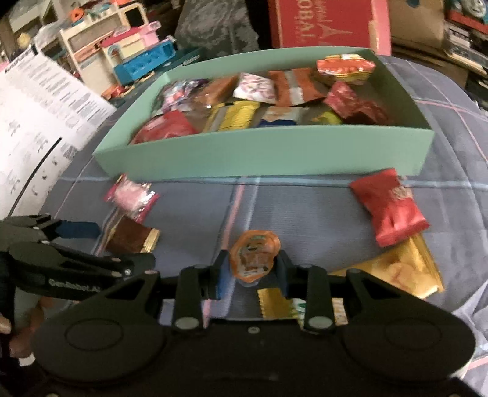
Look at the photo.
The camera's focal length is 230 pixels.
Which one is closer up, the red packet @ (387, 204) or the red carton?
red packet

Checking: how far is the orange jelly cup from my camera right now? In centimeters, please. Digits only.
14.0

Planning a pinch grasp on the orange jelly cup: how wide is it? In centimeters, please. Digits only.
4.0

Which one is more in the foreground, the gold packet @ (402, 269) or the pink packet @ (132, 195)?
gold packet

Say the depth of the mint green box. In centimeters, please. Digits only.
19.7

